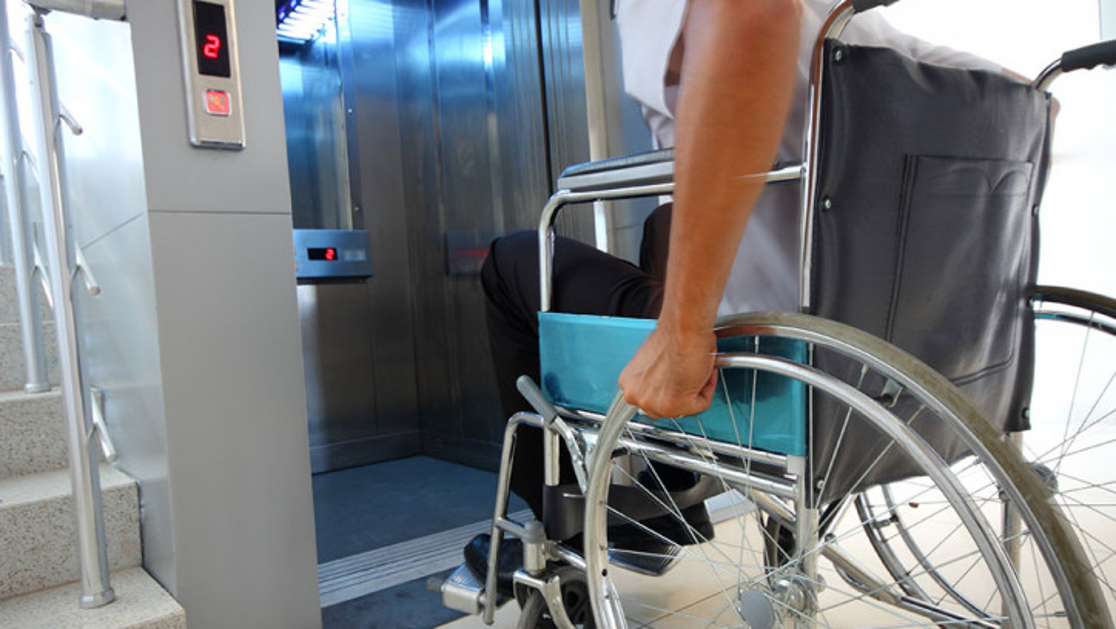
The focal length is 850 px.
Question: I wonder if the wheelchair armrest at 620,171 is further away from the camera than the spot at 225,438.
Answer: No.

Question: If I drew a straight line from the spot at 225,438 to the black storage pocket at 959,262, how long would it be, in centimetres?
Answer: Approximately 93.1 cm.

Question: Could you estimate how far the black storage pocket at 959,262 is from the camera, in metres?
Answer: I'd estimate 0.797 m.

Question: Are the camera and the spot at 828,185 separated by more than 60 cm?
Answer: Yes.

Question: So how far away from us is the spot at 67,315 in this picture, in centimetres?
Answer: 109.6 cm or so.

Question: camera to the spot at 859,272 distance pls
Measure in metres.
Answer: I'd estimate 0.732 m.

